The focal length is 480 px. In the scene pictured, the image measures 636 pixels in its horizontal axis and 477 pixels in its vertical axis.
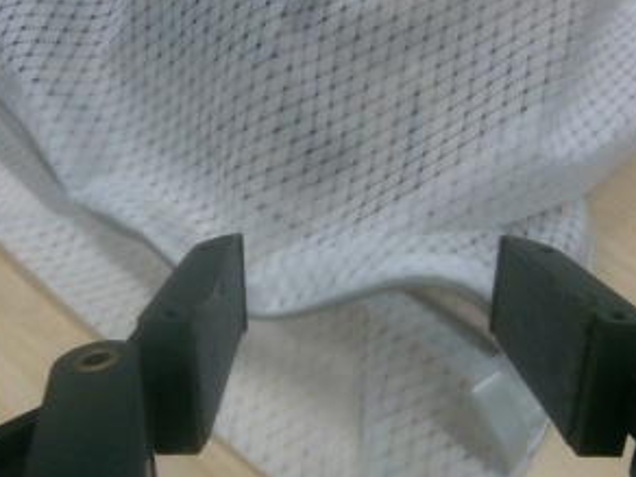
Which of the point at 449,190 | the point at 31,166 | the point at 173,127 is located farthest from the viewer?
the point at 31,166

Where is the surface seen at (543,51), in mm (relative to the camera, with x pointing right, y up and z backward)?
(71, 59, -146)

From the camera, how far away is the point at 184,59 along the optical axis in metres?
0.182

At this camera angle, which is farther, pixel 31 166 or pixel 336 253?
pixel 31 166

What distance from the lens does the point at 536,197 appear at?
15.4 cm

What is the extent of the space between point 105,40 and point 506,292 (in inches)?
7.22

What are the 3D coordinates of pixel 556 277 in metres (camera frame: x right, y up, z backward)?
(0.041, -0.007, -0.081)

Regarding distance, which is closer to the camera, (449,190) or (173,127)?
(449,190)

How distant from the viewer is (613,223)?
198 millimetres

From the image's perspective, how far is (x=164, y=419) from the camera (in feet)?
0.235

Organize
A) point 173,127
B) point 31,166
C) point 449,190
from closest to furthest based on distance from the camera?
1. point 449,190
2. point 173,127
3. point 31,166

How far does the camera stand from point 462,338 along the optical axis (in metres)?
0.158

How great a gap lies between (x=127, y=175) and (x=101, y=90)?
37 millimetres

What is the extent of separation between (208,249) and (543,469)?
0.129 meters

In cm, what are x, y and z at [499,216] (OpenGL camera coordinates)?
(6.0, 0.7, -15.6)

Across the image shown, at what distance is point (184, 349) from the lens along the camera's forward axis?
0.070 m

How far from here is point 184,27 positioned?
0.582 ft

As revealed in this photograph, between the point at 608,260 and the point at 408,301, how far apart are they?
8.9cm

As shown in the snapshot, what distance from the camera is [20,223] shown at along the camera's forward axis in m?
0.218

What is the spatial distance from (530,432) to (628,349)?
86mm

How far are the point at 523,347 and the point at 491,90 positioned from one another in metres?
0.091

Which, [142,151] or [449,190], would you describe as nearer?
[449,190]

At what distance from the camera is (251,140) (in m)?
0.176
